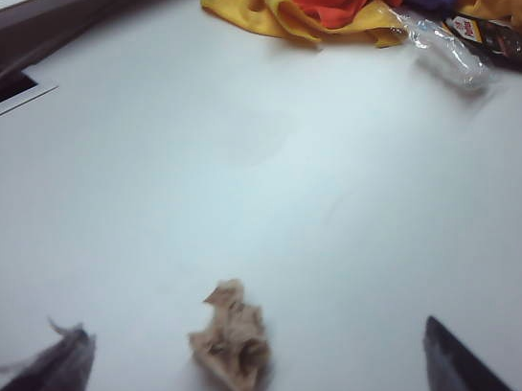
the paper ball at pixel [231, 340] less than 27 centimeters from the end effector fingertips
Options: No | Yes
Yes
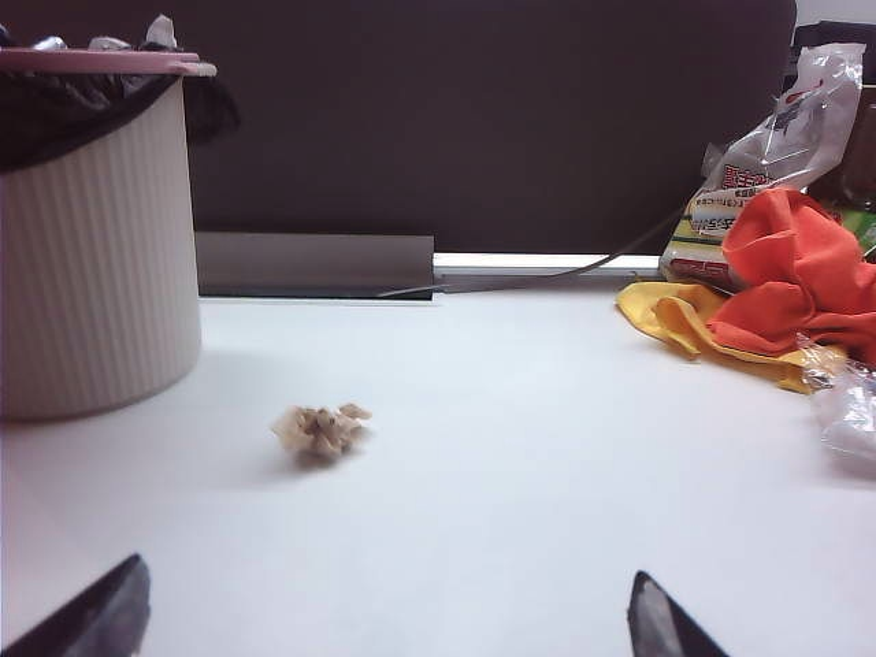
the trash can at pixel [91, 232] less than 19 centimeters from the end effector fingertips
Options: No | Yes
No
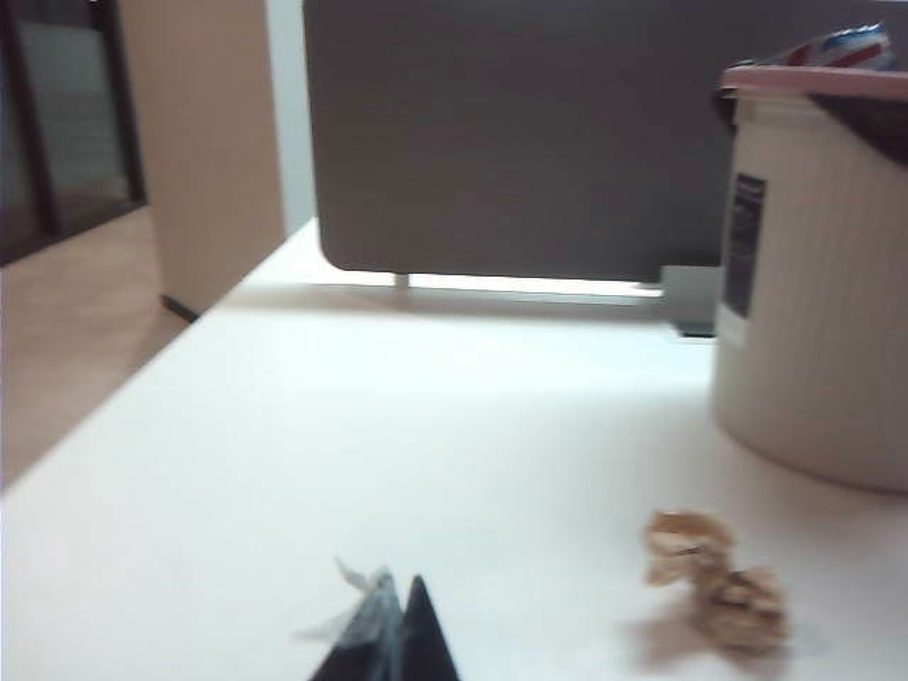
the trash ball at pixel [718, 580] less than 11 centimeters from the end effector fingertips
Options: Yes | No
No
